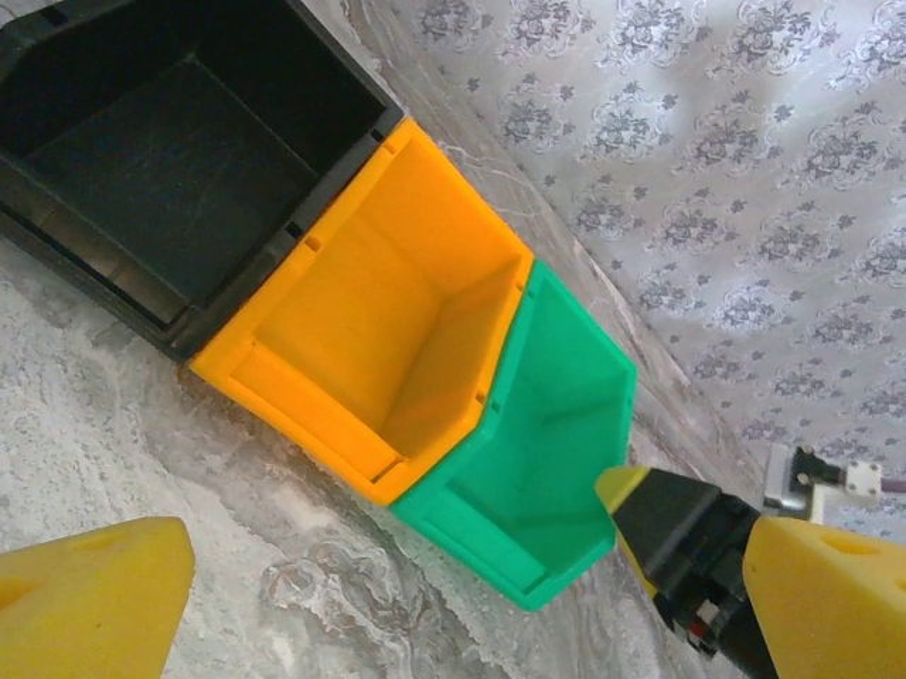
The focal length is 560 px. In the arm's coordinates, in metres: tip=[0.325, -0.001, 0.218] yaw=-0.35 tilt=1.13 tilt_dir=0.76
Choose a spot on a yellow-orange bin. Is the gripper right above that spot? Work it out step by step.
Yellow-orange bin: pixel (363, 350)
Spot straight below the gripper: (131, 598)
Gap right in the picture ~ 0.092 m
Gap up in the picture ~ 0.144 m
Picture right, in the arm's axes = (cos(yaw), sin(yaw)) = (cos(-0.35), sin(-0.35)) = (0.939, -0.343)
Picture up, in the arm's axes = (-sin(yaw), cos(yaw)) = (0.343, 0.939)
Move = gap right * picture right + gap up * picture up = 0.092 * (0.939, -0.343) + 0.144 * (0.343, 0.939) = (0.136, 0.104) m
Goal = tip + move = (0.325, -0.001) + (0.136, 0.104) = (0.461, 0.103) m
Distance to move = sqrt(0.136**2 + 0.104**2) = 0.171 m
Lined up (within 0.02 m)? 0.171 >= 0.02, so no
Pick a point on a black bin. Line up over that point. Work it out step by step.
Black bin: pixel (180, 135)
Spot straight below the gripper: (131, 598)
Gap right in the picture ~ -0.039 m (as if seen from straight overhead; perspective puts the point's pixel right of the landing spot)
Gap up in the picture ~ 0.233 m
Picture right, in the arm's axes = (cos(yaw), sin(yaw)) = (cos(-0.35), sin(-0.35)) = (0.939, -0.343)
Picture up, in the arm's axes = (-sin(yaw), cos(yaw)) = (0.343, 0.939)
Move = gap right * picture right + gap up * picture up = -0.039 * (0.939, -0.343) + 0.233 * (0.343, 0.939) = (0.043, 0.232) m
Goal = tip + move = (0.325, -0.001) + (0.043, 0.232) = (0.368, 0.231) m
Distance to move = sqrt(0.043**2 + 0.232**2) = 0.236 m
Already lined up (within 0.02 m)? 0.236 >= 0.02, so no
